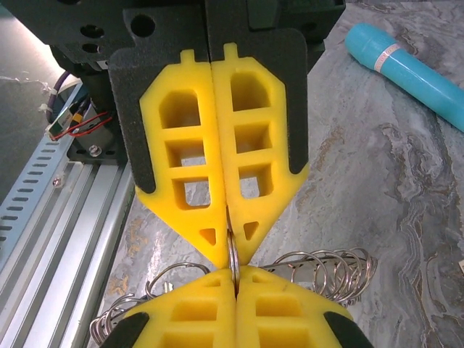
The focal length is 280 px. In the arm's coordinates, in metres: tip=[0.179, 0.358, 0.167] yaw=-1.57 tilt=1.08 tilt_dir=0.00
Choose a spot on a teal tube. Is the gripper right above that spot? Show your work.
Teal tube: at (406, 65)
Where the gripper would land: (239, 339)
Gap right in the image ≈ 0.208 m
Gap up in the image ≈ 0.274 m
Image right, in the arm's axes = (cos(yaw), sin(yaw)) = (cos(-1.57), sin(-1.57)) = (0.001, -1.000)
Image up, in the arm's axes = (-sin(yaw), cos(yaw)) = (1.000, 0.001)
Move = gap right × image right + gap up × image up = 0.208 × (0.001, -1.000) + 0.274 × (1.000, 0.001) = (0.274, -0.208) m
Target = tip + move = (0.179, 0.358) + (0.274, -0.208) = (0.453, 0.150) m
Length of the move = √(0.274² + (-0.208)²) = 0.344 m
Lined up (within 0.02 m)? 0.344 ≥ 0.02, so no
